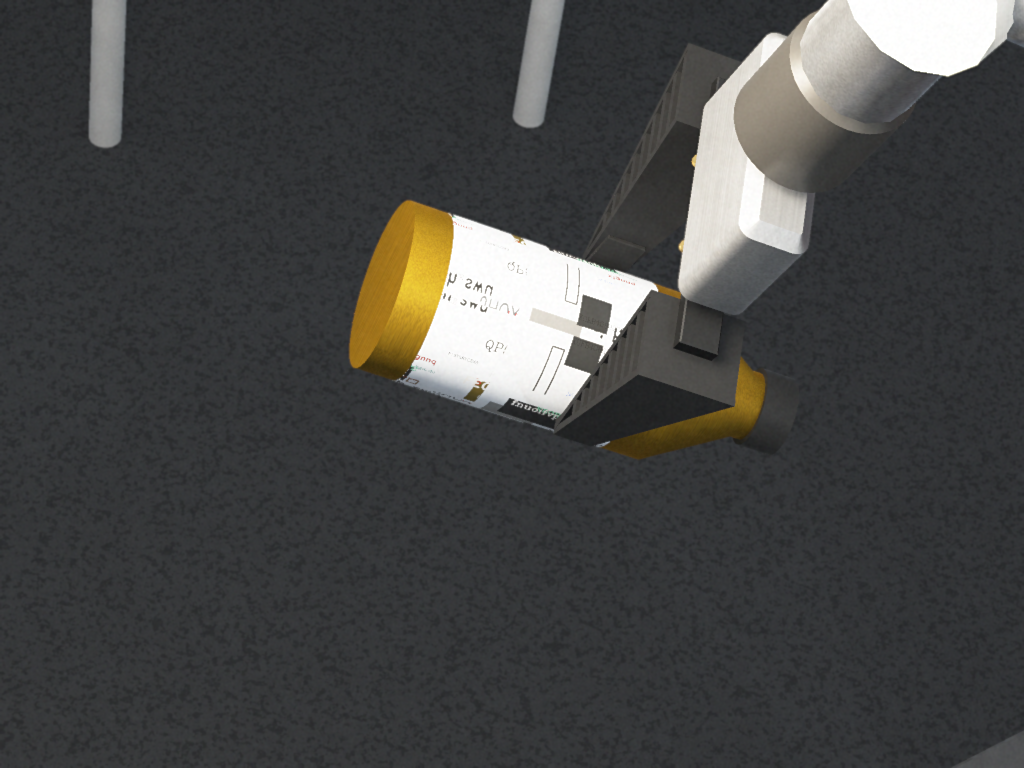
[request] what's the real distance the bottle at column 524, row 331 to the spot at pixel column 959, row 29
Roughly is fine.
[reply] Just about 1 foot.
[request] The spot at pixel column 863, row 214 from the spot at pixel column 704, row 58, distance? Roughly is fine.
[reply] Estimated: 6 feet.
[request] how far is it the spot at pixel column 780, row 180 to the spot at pixel column 546, row 240
Roughly is fine.
[reply] It comes to 6 feet.
[request] How much further away from here is the spot at pixel column 546, row 240 than the spot at pixel column 780, row 180? Roughly is fine.
[reply] The spot at pixel column 546, row 240 is 6 feet farther back.
[request] the depth at the bottle at column 524, row 331? Roughly is fine.
[reply] Its depth is about 4 feet.
[request] Tell which is farther away: the spot at pixel column 704, row 58 or the spot at pixel column 863, row 214.
[reply] Farther: the spot at pixel column 863, row 214
